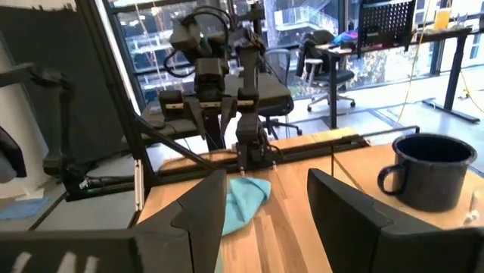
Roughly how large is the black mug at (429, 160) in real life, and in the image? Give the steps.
True size ~ 12.7 cm
Endpoints: (410, 206), (440, 135)
Size in the image = sqrt((440 - 410)**2 + (206 - 135)**2) = 77 px
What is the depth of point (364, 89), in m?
4.236
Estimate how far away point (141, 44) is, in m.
3.930
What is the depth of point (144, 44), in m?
3.929
